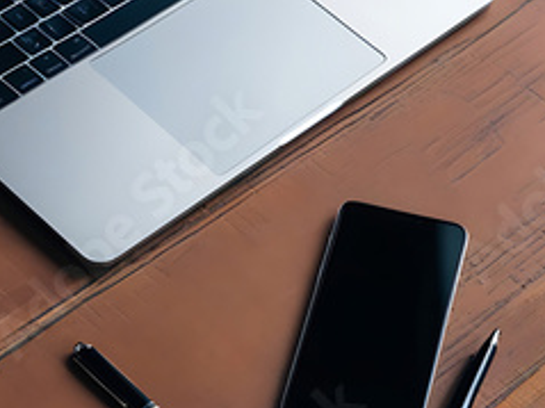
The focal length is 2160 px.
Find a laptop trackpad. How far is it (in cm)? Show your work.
Location: (238, 64)
Opposite edges: (119, 90), (361, 39)
Size in the image = sqrt((361 - 119)**2 + (90 - 39)**2) = 247 px
Actual size ~ 14.6 cm
Depth = focal length * actual size / size in the image = 2160 * 14.6 / 247 = 127.7 cm
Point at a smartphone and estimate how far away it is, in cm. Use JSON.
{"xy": [375, 324], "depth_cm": 118.3}
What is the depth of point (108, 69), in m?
1.266
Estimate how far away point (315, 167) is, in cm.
125.9
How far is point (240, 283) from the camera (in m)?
1.209
